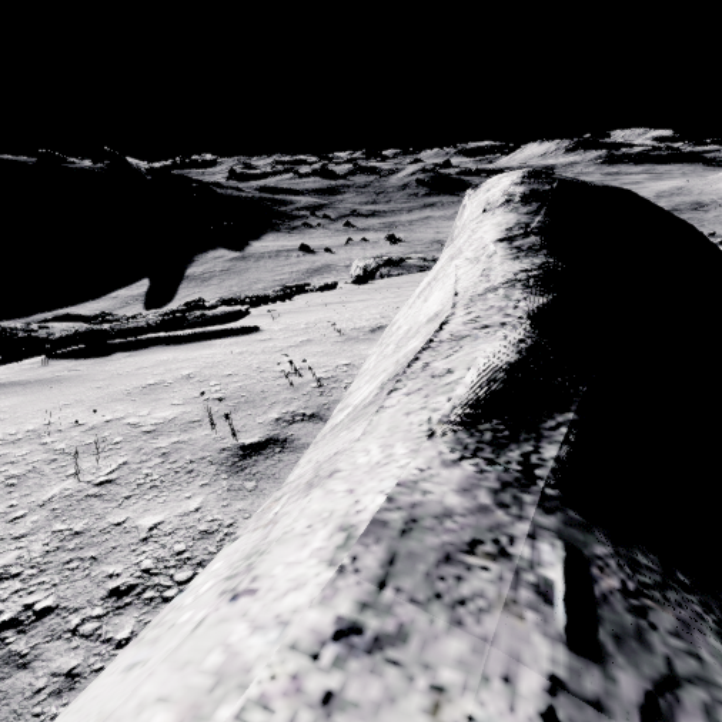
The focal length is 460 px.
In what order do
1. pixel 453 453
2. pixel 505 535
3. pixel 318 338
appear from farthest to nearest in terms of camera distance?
1. pixel 318 338
2. pixel 453 453
3. pixel 505 535

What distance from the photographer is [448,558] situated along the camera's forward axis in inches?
46.0

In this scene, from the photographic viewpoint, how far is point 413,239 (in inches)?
3050

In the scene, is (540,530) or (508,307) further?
(508,307)

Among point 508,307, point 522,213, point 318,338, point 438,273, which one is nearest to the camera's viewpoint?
point 508,307

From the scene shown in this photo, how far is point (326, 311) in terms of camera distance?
701cm

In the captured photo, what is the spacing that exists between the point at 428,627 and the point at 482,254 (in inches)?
109

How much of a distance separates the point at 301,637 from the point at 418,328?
6.97 feet

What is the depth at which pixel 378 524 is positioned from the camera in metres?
1.27

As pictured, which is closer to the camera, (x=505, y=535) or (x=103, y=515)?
(x=505, y=535)

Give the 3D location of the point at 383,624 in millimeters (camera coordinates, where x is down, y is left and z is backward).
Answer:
(544, -42, -1001)

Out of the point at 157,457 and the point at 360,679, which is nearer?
the point at 360,679

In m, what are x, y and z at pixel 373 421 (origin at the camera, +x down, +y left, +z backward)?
(0.24, -0.04, -1.88)

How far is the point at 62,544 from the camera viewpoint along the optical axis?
1.57 m

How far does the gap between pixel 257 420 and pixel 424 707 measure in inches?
73.2

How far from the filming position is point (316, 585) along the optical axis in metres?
1.10

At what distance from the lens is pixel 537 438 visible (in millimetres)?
1635

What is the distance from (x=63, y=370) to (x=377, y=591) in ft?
13.2

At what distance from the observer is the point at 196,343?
15.9 ft

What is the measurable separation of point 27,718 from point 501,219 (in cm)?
400

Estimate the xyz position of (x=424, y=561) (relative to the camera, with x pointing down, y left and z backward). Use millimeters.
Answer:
(480, -150, -1160)

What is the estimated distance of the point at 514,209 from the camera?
13.5 feet

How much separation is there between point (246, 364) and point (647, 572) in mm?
2972
